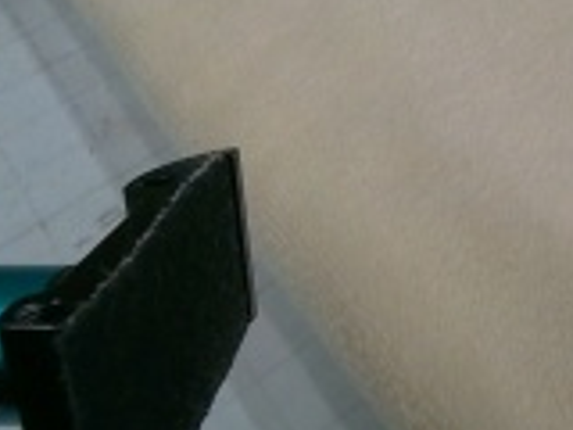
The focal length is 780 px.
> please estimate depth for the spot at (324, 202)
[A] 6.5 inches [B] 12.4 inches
A
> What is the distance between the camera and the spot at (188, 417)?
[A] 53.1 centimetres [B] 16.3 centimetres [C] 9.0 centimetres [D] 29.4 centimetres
C
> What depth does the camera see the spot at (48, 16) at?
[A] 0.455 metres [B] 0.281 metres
B
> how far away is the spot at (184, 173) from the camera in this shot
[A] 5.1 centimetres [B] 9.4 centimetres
B
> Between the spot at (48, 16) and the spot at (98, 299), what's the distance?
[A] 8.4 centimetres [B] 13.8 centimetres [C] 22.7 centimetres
C
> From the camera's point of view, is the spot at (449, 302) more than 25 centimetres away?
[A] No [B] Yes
A
